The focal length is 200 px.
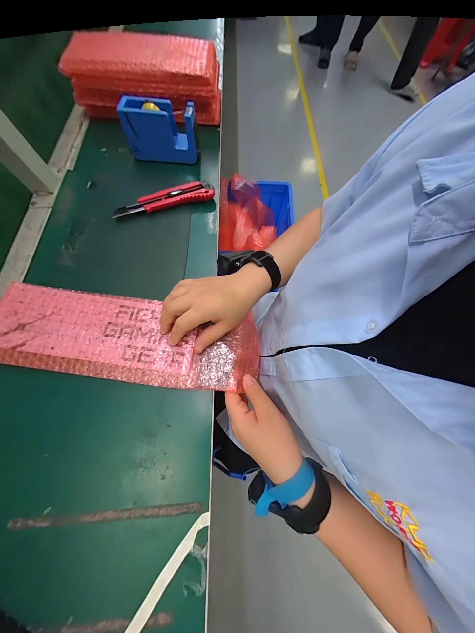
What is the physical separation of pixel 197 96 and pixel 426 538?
2.233 feet

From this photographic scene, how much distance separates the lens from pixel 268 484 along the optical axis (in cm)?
22.5

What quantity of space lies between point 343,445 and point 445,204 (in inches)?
7.09

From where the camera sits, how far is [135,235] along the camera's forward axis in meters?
0.359

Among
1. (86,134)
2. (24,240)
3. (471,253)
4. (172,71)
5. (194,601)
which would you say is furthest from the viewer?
(86,134)

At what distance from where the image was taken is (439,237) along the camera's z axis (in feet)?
0.407

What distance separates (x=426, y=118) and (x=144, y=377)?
1.279ft

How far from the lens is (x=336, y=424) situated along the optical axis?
0.165 metres

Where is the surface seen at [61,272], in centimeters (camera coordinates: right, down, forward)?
(-27.9, -7.0, 31.8)

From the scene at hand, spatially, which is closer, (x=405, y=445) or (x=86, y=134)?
(x=405, y=445)

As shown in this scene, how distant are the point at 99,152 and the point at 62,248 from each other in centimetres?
24.8

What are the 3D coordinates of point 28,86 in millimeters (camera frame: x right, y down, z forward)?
(-331, -364, 318)

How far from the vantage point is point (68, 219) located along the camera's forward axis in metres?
0.354

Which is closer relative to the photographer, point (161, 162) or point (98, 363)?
point (98, 363)

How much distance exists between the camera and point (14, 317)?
28.2cm

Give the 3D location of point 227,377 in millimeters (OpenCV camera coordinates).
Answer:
(-14, 82, 271)

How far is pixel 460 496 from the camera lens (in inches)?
4.37

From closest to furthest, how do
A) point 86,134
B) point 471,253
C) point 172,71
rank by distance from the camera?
point 471,253 → point 172,71 → point 86,134

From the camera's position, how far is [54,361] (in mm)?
268

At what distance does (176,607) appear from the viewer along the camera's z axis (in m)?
0.203

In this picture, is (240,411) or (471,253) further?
(240,411)

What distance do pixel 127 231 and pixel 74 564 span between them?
1.470 feet

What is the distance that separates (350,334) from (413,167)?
5.81 inches
